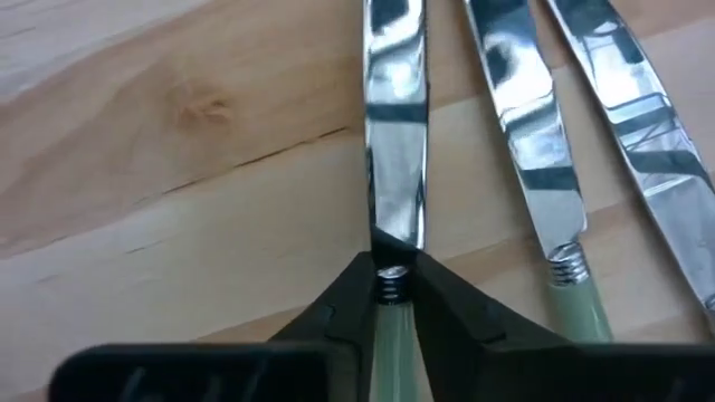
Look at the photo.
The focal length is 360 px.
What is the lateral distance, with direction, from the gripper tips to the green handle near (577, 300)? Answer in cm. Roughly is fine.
Right by 5 cm.
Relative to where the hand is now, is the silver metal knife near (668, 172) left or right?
Right.
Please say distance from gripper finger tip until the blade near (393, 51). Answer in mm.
Roughly 60 mm.
